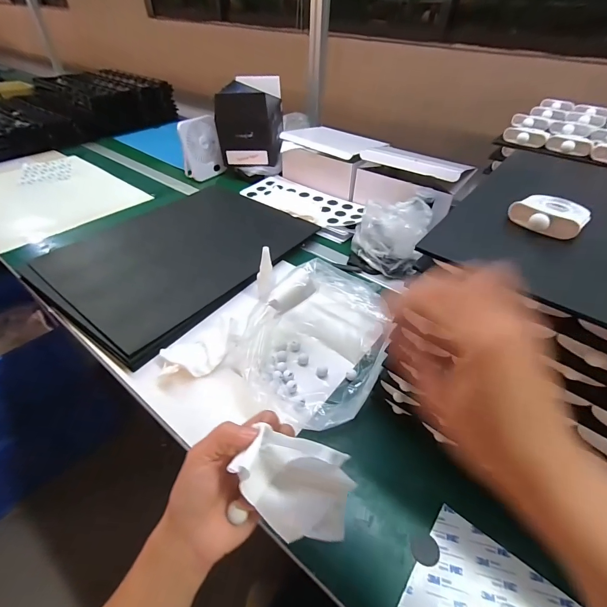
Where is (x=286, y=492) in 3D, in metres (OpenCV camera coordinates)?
(-0.014, 0.155, 0.270)

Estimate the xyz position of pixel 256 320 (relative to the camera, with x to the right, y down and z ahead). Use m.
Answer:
(-0.068, 0.024, 0.471)

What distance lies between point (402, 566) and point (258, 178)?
0.967m

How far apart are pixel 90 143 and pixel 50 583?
157.3 centimetres

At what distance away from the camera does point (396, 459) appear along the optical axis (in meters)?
0.413

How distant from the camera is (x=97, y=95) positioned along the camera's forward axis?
1.198 m

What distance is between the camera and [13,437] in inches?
41.52

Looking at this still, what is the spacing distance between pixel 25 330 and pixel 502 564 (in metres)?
1.326

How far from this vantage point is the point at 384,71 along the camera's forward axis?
1445 millimetres

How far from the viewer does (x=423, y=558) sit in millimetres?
340

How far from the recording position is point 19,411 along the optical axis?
103.7 cm

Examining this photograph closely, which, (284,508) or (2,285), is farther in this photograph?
(2,285)

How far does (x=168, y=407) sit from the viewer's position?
460 millimetres

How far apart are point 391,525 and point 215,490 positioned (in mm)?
217

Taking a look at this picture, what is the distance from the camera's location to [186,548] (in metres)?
0.259

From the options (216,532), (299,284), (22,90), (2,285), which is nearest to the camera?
(216,532)

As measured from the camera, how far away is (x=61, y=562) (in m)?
1.150

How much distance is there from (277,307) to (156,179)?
0.772 m

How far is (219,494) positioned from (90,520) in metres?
1.340

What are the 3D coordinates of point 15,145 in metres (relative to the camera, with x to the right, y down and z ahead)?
(-0.944, -0.519, 1.079)

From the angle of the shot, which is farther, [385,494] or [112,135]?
[112,135]

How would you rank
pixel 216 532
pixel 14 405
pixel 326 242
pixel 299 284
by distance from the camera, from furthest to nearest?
pixel 14 405, pixel 326 242, pixel 299 284, pixel 216 532

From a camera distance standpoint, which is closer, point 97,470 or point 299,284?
point 299,284
